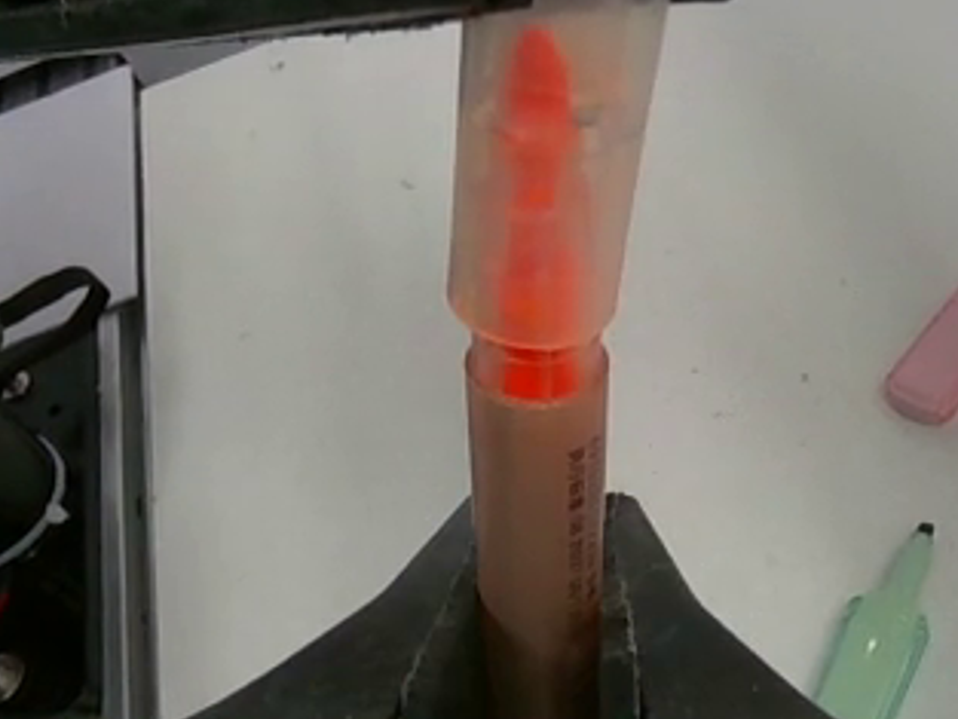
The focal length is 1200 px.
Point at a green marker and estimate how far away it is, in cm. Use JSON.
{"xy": [886, 631], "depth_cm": 37.7}
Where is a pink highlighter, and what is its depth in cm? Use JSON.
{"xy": [947, 359], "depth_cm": 42.9}
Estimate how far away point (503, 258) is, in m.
0.084
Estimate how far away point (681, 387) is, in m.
0.464
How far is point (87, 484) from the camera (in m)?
0.492
